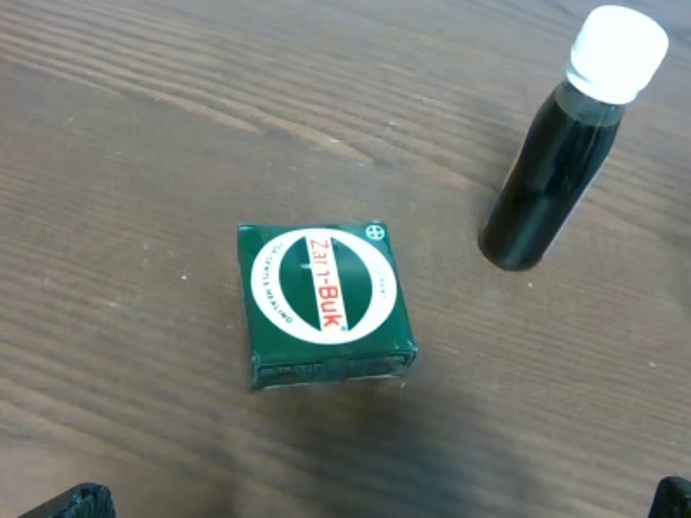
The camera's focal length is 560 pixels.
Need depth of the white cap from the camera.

19.4 cm

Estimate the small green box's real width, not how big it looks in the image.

5.9 cm

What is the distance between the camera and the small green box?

20.6 cm

